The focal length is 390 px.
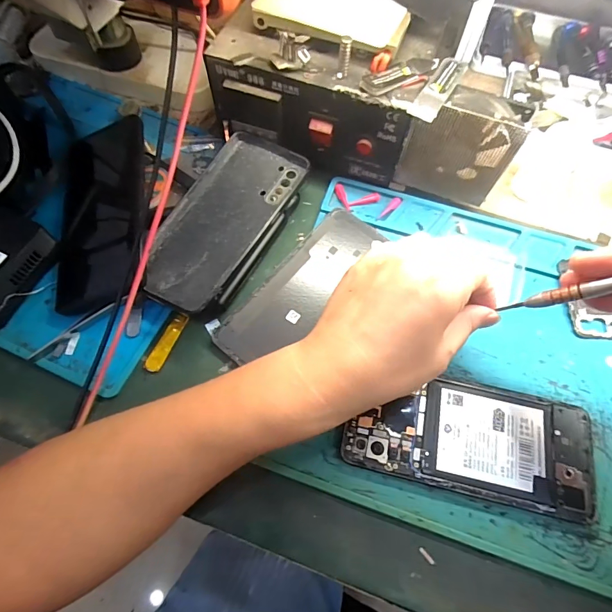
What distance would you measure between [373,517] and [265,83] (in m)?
0.31

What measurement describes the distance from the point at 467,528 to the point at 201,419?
0.17 meters

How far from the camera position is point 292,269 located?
0.31m

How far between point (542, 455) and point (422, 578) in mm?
107

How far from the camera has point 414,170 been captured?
332 millimetres

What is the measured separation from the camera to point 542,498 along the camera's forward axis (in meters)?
0.24

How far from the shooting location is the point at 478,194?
0.32m

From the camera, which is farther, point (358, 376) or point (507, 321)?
point (507, 321)

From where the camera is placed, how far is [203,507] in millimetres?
240

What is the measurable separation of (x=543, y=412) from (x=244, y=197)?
0.27 meters

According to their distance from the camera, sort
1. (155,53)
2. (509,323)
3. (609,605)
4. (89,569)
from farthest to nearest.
(155,53)
(509,323)
(609,605)
(89,569)

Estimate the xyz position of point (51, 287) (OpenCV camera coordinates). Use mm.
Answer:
(-195, -14, 294)

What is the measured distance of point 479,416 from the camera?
257 mm

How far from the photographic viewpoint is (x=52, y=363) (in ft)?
0.89

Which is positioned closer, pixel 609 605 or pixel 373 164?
pixel 609 605

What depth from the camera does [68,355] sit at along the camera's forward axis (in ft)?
0.90

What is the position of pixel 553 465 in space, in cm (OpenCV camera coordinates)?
(15.7, 10.1, 24.5)

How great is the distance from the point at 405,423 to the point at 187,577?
34.6cm

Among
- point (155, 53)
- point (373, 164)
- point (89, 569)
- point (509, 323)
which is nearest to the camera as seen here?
point (89, 569)

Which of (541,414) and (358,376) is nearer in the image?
(358,376)

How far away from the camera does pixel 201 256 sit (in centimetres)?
29.2

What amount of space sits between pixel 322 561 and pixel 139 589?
2.831 ft

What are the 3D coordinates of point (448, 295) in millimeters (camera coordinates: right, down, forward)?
(75, -6, 202)
